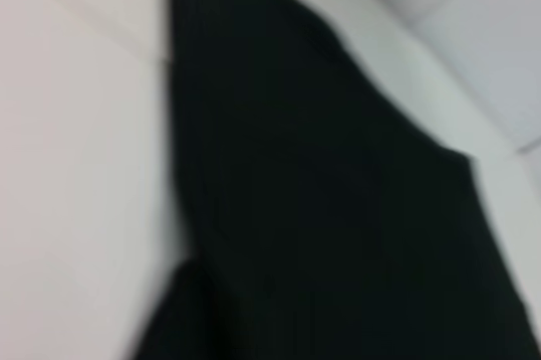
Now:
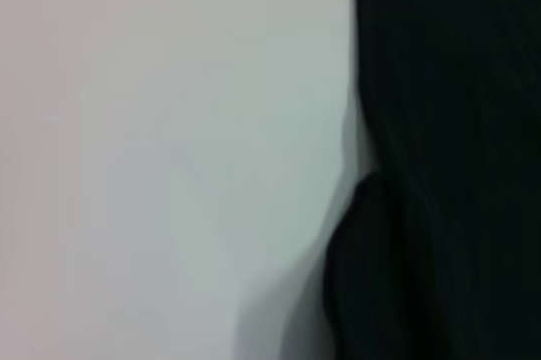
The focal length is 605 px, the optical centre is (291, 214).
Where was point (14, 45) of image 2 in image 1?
out of view
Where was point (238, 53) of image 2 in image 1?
[66, 147]
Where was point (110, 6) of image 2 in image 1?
out of view
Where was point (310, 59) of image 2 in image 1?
[143, 148]
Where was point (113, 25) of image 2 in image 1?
out of view
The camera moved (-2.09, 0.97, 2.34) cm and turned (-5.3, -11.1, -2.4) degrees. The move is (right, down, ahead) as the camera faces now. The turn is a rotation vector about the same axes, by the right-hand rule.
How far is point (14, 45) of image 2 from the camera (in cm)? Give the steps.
Same point in image 1: out of view, so can't triangulate
Depth ≈ 18.1 cm
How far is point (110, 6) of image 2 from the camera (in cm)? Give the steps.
Same point in image 1: out of view, so can't triangulate
Depth ≈ 21.1 cm
